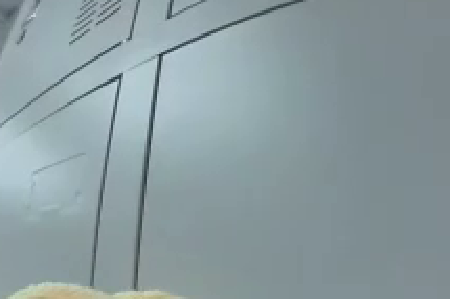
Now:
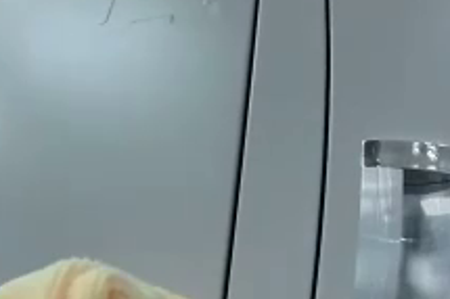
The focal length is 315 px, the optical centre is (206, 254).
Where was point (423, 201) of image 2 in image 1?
moved
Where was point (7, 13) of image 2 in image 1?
[294, 51]
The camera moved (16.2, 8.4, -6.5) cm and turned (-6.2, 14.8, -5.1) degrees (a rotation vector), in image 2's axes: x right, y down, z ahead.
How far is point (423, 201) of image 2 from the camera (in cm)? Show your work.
Same point in image 1: it moved, so can't triangulate
Depth by eye ≈ 9.5 cm
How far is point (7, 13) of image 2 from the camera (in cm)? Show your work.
Same point in image 1: (294, 51)
Lens distortion: too large to triangulate
Depth by eye ≈ 17.7 cm
